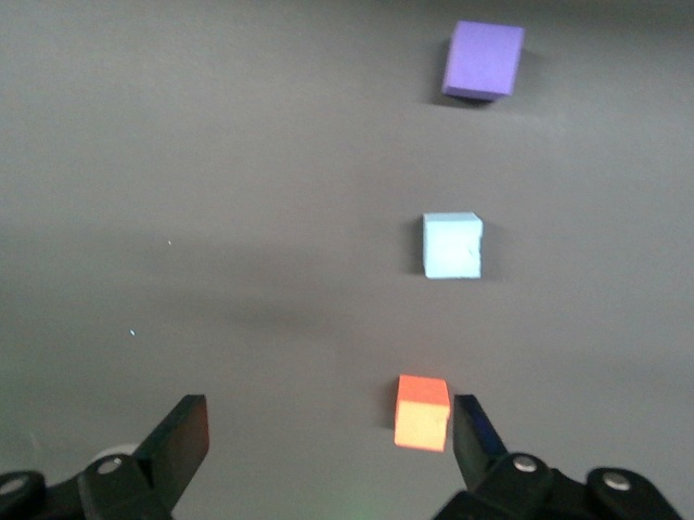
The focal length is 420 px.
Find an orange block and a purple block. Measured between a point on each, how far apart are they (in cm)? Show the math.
Orange block: pixel (423, 408), depth ~ 50.5 cm
Purple block: pixel (485, 49), depth ~ 40.1 cm
Difference in the image plane ~ 38.5 cm
Depth difference = 50.5 - 40.1 = 10.4 cm
Straight-line distance = sqrt(difference in the image plane**2 + depth difference**2) = sqrt(38.5**2 + 10.4**2) = 39.9 cm
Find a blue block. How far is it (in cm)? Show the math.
Location: (451, 233)
Opposite edges: (424, 245), (479, 245)
Apparent span = 479 - 424 = 55 px
Physical span ~ 5.7 cm
Depth = focal length * physical span / apparent span = 420 * 5.7 / 55 = 43.5 cm
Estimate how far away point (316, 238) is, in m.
0.527
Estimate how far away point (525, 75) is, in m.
0.453
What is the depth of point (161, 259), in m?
0.560
